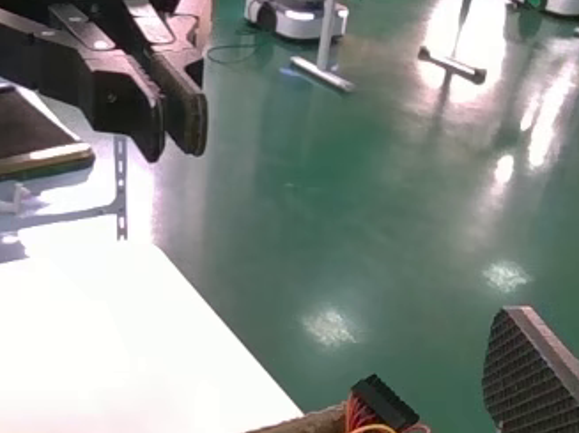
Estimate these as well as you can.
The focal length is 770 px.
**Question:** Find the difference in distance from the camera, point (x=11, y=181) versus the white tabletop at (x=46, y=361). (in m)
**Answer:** Approx. 0.95 m

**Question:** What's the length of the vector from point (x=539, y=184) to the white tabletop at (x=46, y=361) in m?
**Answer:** Approx. 2.24 m

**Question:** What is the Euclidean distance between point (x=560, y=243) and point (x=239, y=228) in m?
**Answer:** Approx. 0.98 m

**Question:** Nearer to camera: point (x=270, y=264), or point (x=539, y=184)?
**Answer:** Point (x=270, y=264)

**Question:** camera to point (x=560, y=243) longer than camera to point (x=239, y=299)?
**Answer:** Yep

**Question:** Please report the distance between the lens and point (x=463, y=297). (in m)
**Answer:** Approx. 2.18 m

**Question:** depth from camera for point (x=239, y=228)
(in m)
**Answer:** Approx. 2.38 m

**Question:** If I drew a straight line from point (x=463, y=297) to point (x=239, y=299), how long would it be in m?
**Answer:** Approx. 0.61 m

